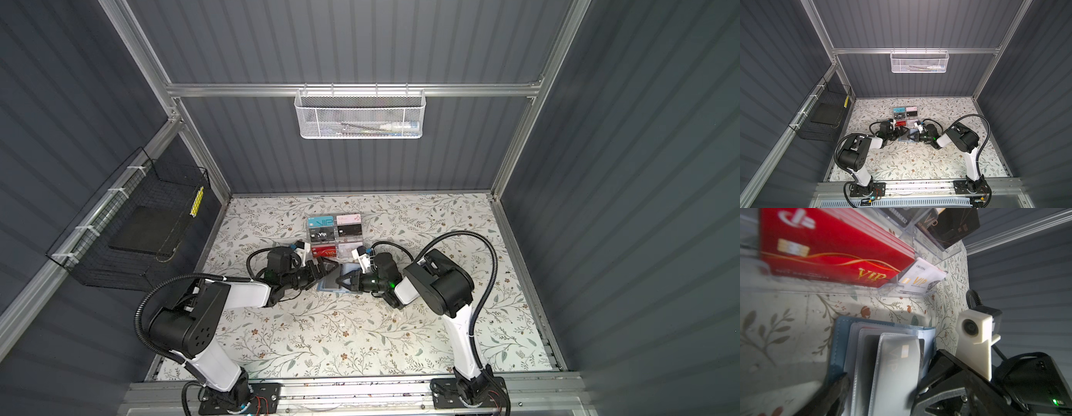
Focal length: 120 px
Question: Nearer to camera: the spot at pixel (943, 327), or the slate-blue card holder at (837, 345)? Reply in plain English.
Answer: Comparing the spot at pixel (943, 327) with the slate-blue card holder at (837, 345), the nearer to the camera is the slate-blue card holder at (837, 345).

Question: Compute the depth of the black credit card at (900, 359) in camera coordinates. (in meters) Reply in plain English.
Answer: Along the camera's viewing axis, the black credit card at (900, 359) is 0.109 metres out.

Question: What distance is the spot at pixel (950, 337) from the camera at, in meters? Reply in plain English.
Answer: The depth of the spot at pixel (950, 337) is 0.335 metres.

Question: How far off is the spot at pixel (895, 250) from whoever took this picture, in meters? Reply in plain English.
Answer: The image puts the spot at pixel (895, 250) at a depth of 0.085 metres.

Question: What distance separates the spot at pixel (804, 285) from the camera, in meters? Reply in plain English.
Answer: The camera is separated from the spot at pixel (804, 285) by 0.083 metres.

